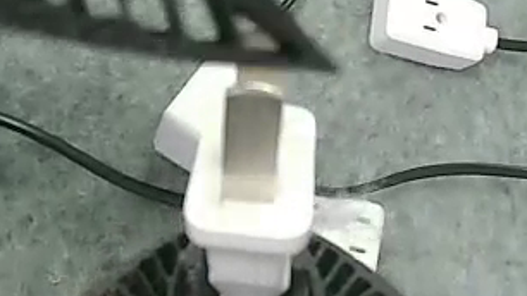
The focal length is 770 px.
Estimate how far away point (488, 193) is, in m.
0.348
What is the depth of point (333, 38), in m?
0.339
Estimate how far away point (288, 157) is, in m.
0.108
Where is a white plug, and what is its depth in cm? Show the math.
Position in the image: (427, 23)
Edge pixels: (373, 9), (497, 41)
Size in the image = sqrt((497 - 373)^2 + (41 - 9)^2) = 128 px
True size: about 5.9 cm
Depth = focal length * true size / size in the image = 770 * 5.9 / 128 = 35.5 cm
